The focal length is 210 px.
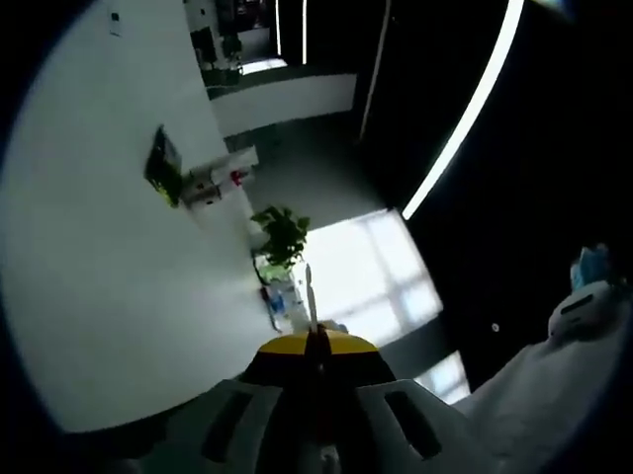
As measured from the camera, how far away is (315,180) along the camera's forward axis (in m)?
3.142

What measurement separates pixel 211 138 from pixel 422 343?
3014 millimetres

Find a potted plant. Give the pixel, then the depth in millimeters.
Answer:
(281, 235), 1210 millimeters

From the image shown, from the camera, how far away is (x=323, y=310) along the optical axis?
2.442 m

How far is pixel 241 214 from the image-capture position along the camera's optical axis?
3.758 feet

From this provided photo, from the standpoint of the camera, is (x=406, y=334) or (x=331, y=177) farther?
(x=331, y=177)

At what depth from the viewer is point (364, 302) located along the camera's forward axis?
2.500m

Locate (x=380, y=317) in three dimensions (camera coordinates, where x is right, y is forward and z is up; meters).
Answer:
(0.756, 2.432, -1.012)

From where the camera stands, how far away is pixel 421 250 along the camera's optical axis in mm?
2828

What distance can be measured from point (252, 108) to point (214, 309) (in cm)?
285.1

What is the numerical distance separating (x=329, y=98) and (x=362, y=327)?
3.223 meters

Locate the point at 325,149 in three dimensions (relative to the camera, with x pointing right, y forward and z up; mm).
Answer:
(99, 3420, 1515)

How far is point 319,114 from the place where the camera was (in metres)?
2.866

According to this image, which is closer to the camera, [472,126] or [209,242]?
[209,242]

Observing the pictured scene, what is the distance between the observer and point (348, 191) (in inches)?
122.47

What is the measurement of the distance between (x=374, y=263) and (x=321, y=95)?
252.4cm

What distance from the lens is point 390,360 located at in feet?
7.203

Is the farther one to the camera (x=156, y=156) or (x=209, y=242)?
(x=209, y=242)
